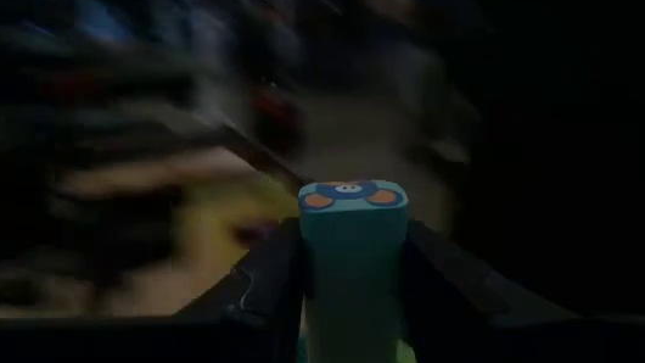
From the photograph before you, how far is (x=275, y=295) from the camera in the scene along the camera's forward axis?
66mm

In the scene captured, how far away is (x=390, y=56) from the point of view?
397.8 centimetres

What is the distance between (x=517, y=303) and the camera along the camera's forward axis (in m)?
0.063

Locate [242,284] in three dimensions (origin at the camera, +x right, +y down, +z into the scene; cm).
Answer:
(-1.4, 1.8, 6.8)

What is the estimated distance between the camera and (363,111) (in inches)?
145.06

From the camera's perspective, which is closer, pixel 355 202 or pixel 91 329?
pixel 91 329

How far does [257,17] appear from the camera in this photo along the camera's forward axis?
396.0 cm

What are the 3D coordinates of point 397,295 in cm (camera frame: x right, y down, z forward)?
(1.8, 2.8, 9.9)

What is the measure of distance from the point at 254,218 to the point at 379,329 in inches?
20.38

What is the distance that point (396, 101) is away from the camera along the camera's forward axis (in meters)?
4.052

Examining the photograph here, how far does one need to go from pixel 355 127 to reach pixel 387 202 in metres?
3.386

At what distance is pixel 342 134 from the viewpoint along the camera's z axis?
128.91 inches

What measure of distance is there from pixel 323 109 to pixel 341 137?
20.14 inches

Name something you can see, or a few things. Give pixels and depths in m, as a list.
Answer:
- cyan block [353, 267]: 0.098 m

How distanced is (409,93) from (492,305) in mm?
4142

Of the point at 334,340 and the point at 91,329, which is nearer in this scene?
the point at 91,329

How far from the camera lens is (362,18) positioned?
12.922ft

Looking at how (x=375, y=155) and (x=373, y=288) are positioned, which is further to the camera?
(x=375, y=155)
